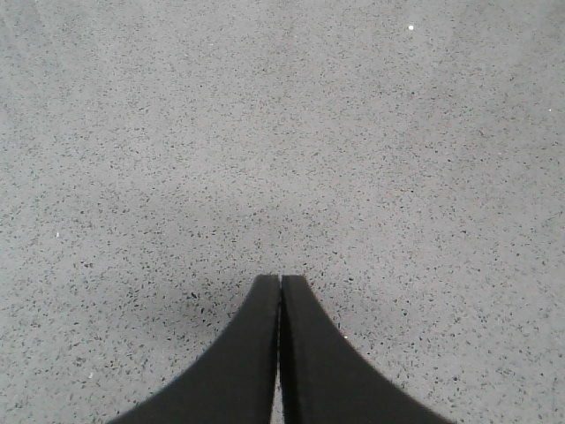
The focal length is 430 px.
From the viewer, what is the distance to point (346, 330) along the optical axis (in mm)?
311

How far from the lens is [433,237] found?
355mm

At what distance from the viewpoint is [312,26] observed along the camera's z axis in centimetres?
49.3

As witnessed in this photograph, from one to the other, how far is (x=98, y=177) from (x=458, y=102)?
0.349 meters

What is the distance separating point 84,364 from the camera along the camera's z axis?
293 millimetres

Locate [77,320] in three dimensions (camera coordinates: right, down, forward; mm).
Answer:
(-142, 83, 309)

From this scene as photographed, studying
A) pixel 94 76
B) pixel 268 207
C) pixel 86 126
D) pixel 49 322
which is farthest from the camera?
pixel 94 76

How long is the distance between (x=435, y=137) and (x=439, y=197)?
0.068 metres

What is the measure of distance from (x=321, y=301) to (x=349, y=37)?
0.306 meters

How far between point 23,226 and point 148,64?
0.203 meters

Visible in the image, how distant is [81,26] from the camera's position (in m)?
0.478

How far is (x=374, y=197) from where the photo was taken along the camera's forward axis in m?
0.373

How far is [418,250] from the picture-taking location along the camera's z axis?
34.8 cm

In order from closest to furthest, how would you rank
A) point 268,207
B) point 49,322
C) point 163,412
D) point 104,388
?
point 163,412, point 104,388, point 49,322, point 268,207

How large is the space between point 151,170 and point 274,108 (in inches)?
5.20

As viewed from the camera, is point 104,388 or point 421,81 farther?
point 421,81

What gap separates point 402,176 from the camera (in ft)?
1.267

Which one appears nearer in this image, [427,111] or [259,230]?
[259,230]

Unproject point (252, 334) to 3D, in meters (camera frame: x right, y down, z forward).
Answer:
(-0.005, 0.026, 0.087)

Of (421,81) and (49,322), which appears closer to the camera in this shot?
(49,322)

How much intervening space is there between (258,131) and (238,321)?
1.082 ft

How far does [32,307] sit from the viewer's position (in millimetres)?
312

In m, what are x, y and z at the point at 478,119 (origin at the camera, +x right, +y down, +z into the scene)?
(0.193, -0.080, 0.425)
